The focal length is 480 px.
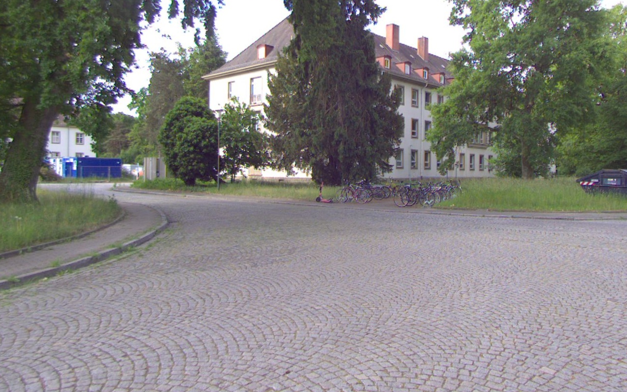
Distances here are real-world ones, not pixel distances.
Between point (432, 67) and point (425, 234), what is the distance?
59546 mm

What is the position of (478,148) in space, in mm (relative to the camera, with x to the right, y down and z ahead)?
(23867, -6572, 69320)

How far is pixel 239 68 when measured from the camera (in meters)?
51.4

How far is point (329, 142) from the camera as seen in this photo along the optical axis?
34.9 m

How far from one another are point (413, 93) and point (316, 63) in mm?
29630

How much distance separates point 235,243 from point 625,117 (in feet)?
159

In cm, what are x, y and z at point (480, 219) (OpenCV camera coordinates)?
(477, 65, 1379)

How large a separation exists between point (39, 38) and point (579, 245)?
12.7 metres

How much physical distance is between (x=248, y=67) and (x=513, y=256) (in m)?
45.5

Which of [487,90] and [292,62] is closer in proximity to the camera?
[292,62]

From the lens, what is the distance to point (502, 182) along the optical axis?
71.2 ft

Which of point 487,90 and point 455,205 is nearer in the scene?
point 455,205

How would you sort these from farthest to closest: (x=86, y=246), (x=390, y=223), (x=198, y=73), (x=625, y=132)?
(x=198, y=73) > (x=625, y=132) > (x=390, y=223) > (x=86, y=246)

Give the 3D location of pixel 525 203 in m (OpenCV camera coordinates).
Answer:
(8.81, 0.28, 20.03)

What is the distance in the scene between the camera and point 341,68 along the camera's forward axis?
98.5 feet

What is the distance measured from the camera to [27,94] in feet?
50.2

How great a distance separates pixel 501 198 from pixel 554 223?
26.6 ft

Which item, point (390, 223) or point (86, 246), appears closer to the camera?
point (86, 246)

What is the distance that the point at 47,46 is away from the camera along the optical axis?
11.7m

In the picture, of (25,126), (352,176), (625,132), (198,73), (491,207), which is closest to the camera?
(25,126)

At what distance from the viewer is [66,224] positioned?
36.9ft

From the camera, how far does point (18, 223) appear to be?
10.3m

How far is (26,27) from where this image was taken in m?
11.5
